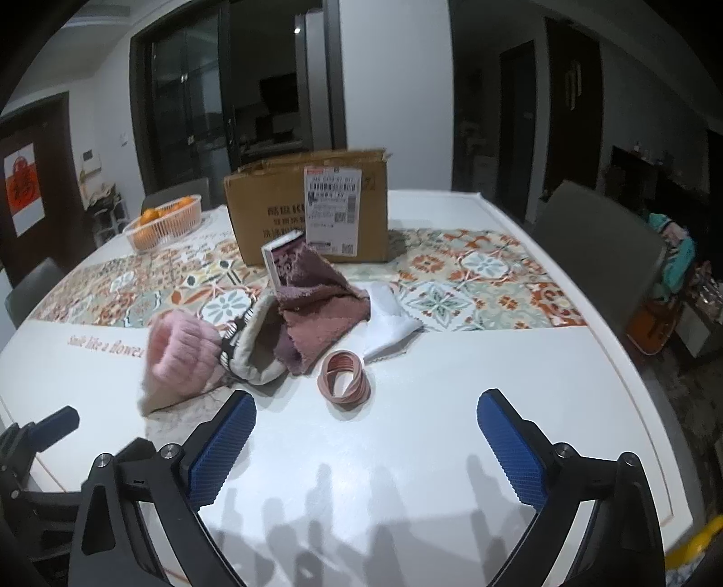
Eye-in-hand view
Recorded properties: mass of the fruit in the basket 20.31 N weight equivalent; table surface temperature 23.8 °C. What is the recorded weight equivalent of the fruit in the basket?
20.31 N
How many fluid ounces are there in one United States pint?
One United States pint contains 16 United States fluid ounces.
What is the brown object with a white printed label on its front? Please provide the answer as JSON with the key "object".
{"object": "cardboard box"}
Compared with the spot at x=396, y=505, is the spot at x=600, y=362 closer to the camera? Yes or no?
No
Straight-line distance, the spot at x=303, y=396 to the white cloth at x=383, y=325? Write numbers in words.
One hundred one millimetres
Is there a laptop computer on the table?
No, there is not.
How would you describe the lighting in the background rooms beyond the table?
Dim and mostly dark
